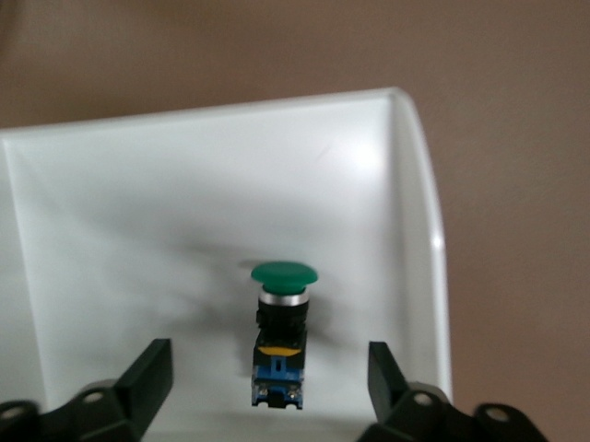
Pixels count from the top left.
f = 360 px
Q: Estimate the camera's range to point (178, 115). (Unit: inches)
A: The depth is 11.5 inches.
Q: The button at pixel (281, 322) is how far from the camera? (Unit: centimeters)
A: The camera is 20.6 centimeters from the button at pixel (281, 322).
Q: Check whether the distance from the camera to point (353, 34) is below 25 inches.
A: Yes.
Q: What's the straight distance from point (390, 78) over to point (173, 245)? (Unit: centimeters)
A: Straight line: 20.6 centimeters.
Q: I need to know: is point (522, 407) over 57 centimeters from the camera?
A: No.
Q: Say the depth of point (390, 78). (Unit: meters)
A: Roughly 0.279 meters from the viewpoint.
